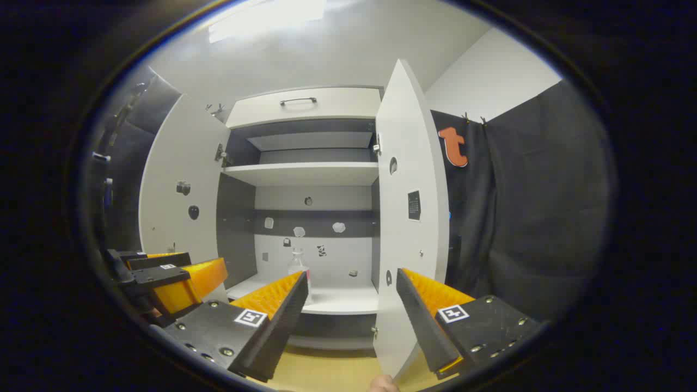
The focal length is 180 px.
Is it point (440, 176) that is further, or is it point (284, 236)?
point (284, 236)

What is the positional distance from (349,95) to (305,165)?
0.28 m

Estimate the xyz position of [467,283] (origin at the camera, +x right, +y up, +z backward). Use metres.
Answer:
(0.691, -0.555, -0.735)

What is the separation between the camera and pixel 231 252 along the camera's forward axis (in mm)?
458

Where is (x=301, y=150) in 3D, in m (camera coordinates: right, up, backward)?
(-0.197, 0.232, -0.672)

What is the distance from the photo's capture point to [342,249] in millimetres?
670

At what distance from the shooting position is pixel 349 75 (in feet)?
3.83

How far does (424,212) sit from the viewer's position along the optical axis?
17.6 cm

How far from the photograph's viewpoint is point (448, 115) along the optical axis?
0.76 metres

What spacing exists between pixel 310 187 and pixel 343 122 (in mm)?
335

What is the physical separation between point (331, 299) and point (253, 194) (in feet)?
1.77

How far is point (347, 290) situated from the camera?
54.6cm

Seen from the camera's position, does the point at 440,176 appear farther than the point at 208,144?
No

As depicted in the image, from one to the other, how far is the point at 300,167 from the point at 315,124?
0.498 feet

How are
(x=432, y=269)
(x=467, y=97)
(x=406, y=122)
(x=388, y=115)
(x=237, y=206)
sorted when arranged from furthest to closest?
(x=467, y=97)
(x=237, y=206)
(x=388, y=115)
(x=406, y=122)
(x=432, y=269)

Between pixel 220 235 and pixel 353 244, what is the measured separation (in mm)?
487

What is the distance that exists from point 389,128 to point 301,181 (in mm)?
402

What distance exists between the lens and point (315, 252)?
667mm

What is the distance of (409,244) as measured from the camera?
8.48 inches

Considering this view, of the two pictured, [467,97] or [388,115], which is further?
[467,97]

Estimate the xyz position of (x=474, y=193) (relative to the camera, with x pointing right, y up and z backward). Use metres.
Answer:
(0.625, 0.038, -0.712)

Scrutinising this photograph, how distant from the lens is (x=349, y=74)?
3.791 feet

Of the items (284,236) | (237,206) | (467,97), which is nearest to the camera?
(237,206)
